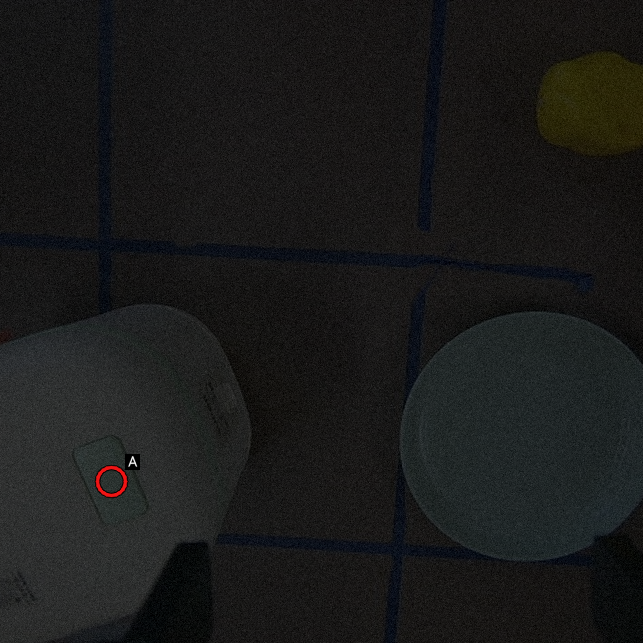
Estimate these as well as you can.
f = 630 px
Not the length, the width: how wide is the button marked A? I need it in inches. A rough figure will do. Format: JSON {"answer_in": 1}
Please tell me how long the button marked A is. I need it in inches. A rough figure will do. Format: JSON {"answer_in": 2}
